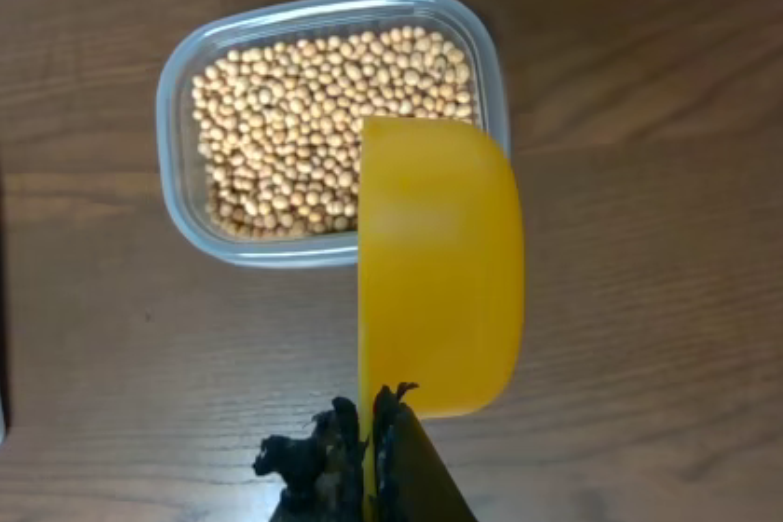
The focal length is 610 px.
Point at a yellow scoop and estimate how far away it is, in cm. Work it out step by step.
Pixel: (439, 200)
Edge pixels: (440, 122), (440, 416)
Size in the image = 416 - 122 = 294 px
Real size ≈ 5.6 cm
Depth = focal length × real size / size in the image = 610 × 5.6 / 294 = 11.6 cm
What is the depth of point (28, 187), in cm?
37.6
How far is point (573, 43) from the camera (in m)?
0.33
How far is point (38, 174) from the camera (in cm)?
37.6
